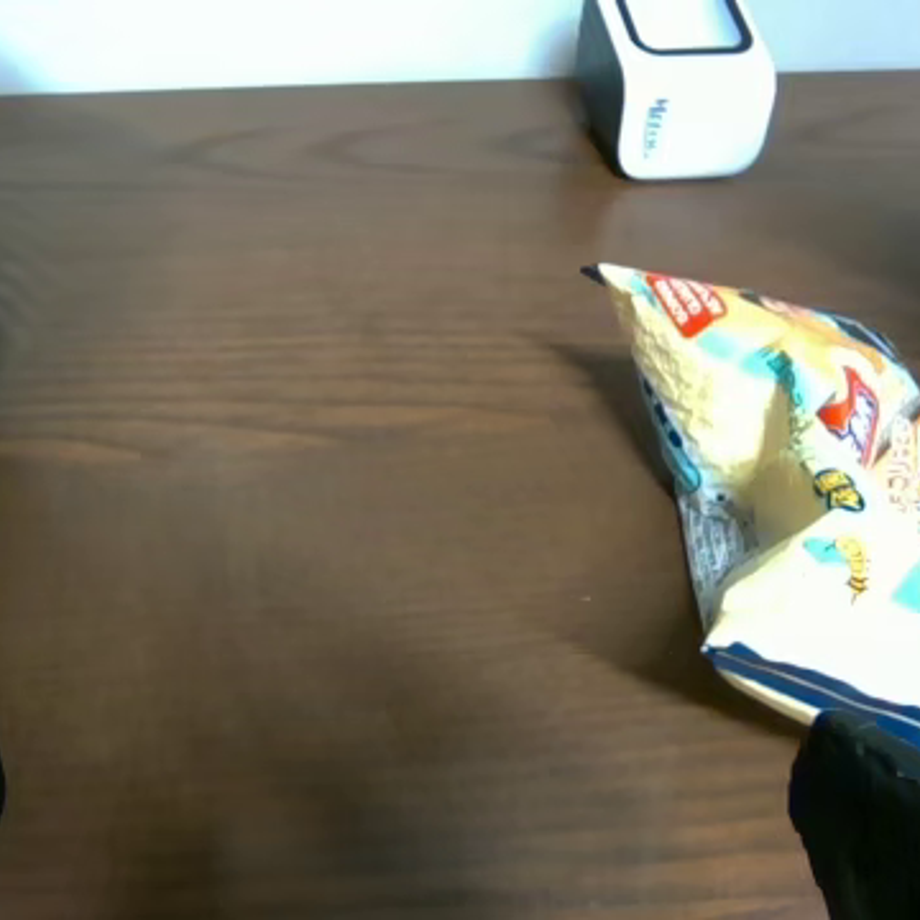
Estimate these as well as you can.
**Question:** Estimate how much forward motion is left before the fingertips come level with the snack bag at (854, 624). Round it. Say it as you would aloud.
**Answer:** Three inches.

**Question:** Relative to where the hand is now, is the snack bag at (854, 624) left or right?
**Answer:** Right.

